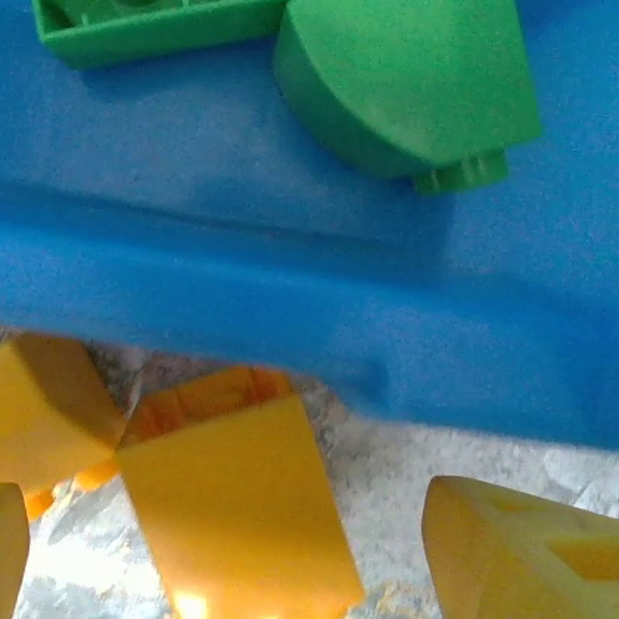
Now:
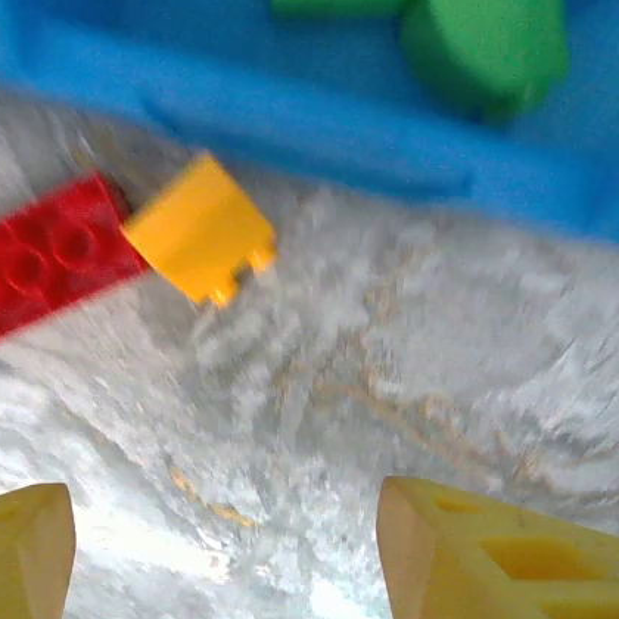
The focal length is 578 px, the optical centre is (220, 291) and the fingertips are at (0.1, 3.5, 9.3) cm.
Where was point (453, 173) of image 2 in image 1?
[350, 366]
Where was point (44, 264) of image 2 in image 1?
out of view
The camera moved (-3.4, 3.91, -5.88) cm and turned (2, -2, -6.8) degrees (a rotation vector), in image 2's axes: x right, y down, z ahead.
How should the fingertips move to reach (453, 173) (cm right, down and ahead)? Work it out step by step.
In image 1: (350, 366)
Lens distortion: small
Corrected for the turn = (350, 366) rotated by (-2, 2, 6.8) degrees = (361, 404)
Shift in y = 404 - 173 = 231 px
Pixels from centre = 404 - 291 = 113 px
Depth = (focal length × move down - pixels from centre × move ahead) / shift = (578 × 3.91 - 113 × (-5.88)) / 231 = (2259.98 - (-664.44)) / 231 = 2924.42 / 231 = 12.7 cm
Right of the camera = (x - centre x) × depth / focal length = (453 - 220) × 12.7 / 578 = 5.1 cm
Down from the camera = (y - centre y) × depth / focal length = (173 - 291) × 12.7 / 578 = -2.6 cm
Offset = (right, down, depth) - fingertips = (5.1, -2.6, 12.7) - (0.1, 3.5, 9.3) = (5.0, -6.1, 3.4) cm
If I closed now, would that point be between the fingertips? no
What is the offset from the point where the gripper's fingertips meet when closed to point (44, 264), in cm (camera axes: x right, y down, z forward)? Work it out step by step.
In image 1: out of view, so can't triangulate
Depth by eye ≈ 16.6 cm
Right of the camera = (x - centre x) × depth / focal length = (44 - 220) × 16.6 / 578 = -5.1 cm
Down from the camera = (y - centre y) × depth / focal length = (264 - 291) × 16.6 / 578 = -0.8 cm
Offset = (right, down, depth) - fingertips = (-5.1, -0.8, 16.6) - (0.1, 3.5, 9.3) = (-5.2, -4.3, 7.3) cm
If I closed now, would that point be between the fingertips? no
